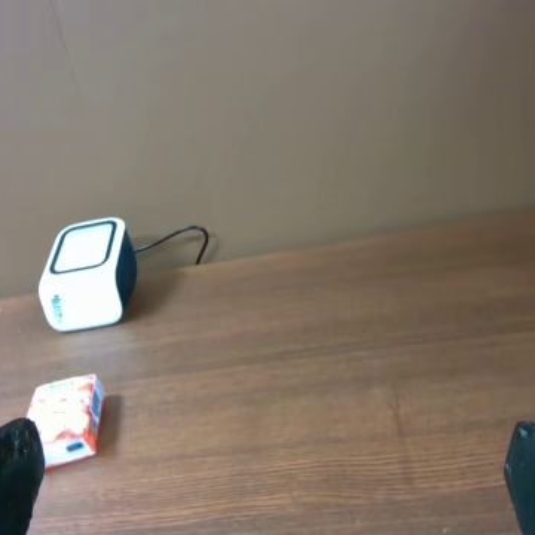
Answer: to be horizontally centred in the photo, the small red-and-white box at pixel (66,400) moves right.
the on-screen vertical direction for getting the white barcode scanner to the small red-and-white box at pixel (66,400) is down
